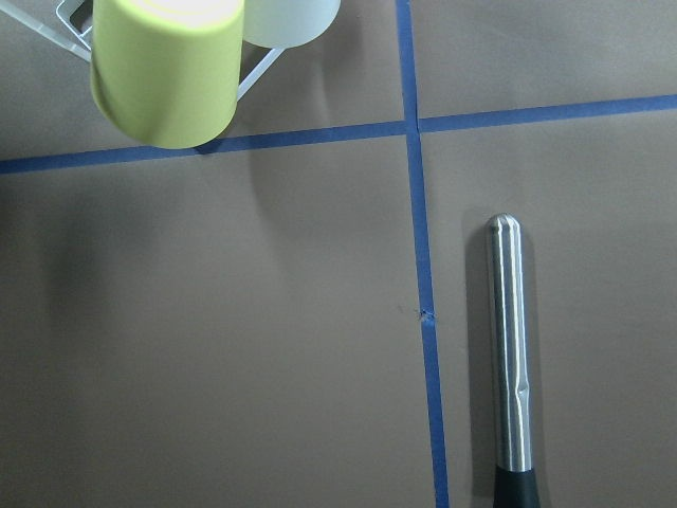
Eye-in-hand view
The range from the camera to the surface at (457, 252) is 34.9 cm.
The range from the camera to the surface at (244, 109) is 34.9 cm.
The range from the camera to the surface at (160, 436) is 36.4 cm.
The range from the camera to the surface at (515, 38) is 33.9 cm.
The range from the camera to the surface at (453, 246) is 34.8 cm.
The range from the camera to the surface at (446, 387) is 35.4 cm.
